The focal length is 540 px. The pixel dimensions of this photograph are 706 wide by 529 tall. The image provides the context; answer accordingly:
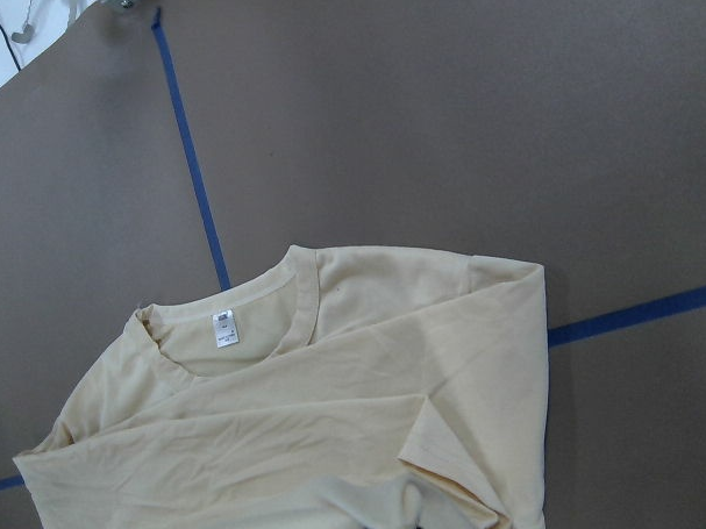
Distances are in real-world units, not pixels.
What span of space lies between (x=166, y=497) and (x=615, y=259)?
15.19 inches

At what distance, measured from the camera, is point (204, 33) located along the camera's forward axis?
445mm

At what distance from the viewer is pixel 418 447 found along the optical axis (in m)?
0.348

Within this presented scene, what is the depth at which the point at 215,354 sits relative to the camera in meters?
0.424

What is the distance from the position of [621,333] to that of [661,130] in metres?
0.113

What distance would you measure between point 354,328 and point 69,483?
328 millimetres

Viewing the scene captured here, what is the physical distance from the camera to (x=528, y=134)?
32.7 cm

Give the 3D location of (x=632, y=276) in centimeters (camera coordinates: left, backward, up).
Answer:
(-15.5, -30.0, -0.6)

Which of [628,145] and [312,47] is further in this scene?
[312,47]

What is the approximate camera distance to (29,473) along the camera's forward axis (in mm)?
499

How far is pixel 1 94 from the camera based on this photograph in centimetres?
57.0

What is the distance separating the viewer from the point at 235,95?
0.428 meters

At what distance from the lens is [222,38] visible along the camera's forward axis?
0.436 m

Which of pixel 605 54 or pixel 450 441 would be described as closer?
pixel 605 54

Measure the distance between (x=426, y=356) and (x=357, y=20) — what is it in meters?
0.239

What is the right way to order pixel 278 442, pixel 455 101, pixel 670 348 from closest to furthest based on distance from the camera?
pixel 670 348
pixel 455 101
pixel 278 442

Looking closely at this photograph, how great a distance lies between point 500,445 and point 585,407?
54mm

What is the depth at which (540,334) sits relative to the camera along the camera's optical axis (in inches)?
12.35

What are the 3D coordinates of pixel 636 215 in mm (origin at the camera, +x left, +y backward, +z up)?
(-157, -300, 27)

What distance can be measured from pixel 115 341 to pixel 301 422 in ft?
0.664

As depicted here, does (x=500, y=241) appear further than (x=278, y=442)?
No

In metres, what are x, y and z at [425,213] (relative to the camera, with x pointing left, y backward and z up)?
(-0.047, -0.354, 0.034)

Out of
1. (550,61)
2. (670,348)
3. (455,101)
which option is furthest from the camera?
(455,101)
